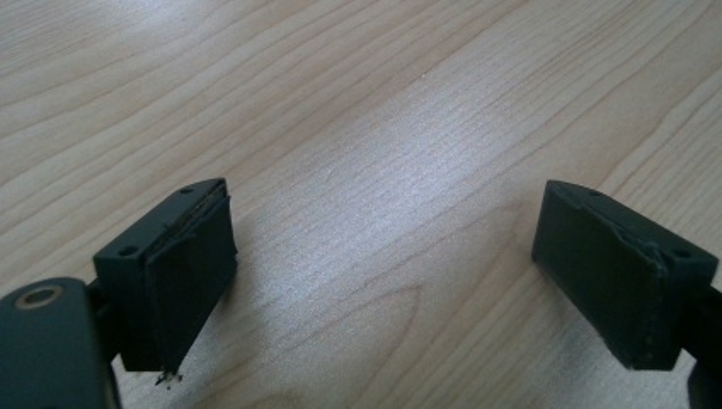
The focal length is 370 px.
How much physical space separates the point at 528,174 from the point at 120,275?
0.357 ft

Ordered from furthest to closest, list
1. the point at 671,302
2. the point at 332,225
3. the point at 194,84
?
1. the point at 194,84
2. the point at 332,225
3. the point at 671,302

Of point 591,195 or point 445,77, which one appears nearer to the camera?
point 591,195

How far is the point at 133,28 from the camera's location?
136 mm

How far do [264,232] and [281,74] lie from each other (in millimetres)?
59

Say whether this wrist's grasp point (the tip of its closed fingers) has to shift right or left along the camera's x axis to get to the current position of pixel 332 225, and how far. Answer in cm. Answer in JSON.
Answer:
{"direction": "left", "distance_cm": 1.8}

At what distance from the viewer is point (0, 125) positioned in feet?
0.383

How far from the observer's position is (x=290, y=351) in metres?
0.092

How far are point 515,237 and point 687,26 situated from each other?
0.123 m

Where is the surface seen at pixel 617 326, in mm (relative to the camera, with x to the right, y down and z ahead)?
(48, 23, 68)

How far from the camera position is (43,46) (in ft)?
0.430

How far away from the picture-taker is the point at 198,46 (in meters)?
0.133

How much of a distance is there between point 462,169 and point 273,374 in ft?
0.257

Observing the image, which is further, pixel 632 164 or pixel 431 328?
pixel 632 164

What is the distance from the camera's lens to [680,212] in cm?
11.1

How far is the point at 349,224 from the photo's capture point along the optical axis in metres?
0.106

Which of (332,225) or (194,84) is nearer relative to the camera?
(332,225)

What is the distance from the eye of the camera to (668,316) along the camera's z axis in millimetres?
61

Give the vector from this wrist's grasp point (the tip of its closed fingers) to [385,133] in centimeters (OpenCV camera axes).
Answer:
(-0.2, -2.5, 0.8)

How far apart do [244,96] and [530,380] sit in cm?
11.9

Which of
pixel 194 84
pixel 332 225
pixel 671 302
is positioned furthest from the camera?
pixel 194 84

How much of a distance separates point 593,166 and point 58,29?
0.634 feet

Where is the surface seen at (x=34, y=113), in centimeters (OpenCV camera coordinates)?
(-10.6, -3.0, 11.9)

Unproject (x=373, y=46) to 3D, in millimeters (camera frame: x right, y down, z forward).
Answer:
(5, -58, 136)

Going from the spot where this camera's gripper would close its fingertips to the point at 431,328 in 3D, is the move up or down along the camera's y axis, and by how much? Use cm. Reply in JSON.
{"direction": "down", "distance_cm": 3.0}

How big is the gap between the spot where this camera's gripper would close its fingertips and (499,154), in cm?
3.9

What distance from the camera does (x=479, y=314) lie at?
0.097m
